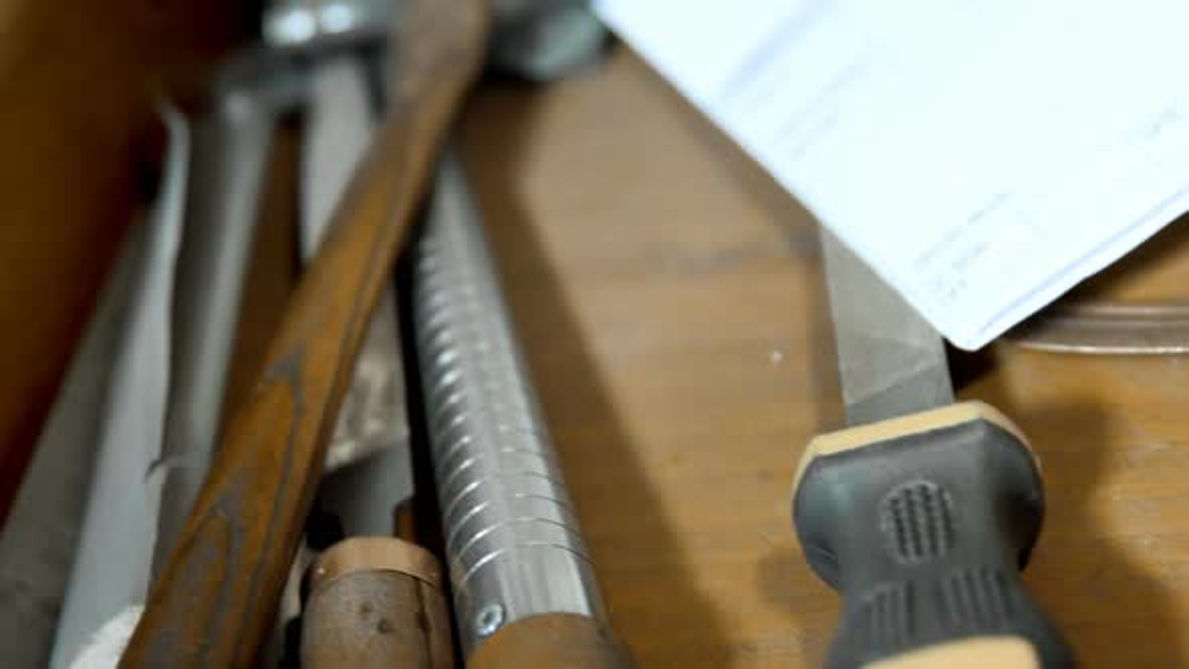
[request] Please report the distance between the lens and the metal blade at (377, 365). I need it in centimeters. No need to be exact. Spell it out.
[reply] Forty-seven centimetres
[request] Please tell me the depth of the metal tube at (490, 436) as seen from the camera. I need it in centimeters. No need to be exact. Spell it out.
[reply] Forty-three centimetres
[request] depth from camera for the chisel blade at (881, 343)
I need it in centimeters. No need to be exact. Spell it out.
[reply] Forty-three centimetres
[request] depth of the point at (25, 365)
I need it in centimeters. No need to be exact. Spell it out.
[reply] Forty-six centimetres
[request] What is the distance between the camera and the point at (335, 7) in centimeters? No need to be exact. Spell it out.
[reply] Fifty-seven centimetres
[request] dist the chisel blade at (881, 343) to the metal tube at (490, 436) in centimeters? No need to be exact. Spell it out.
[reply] Nine centimetres
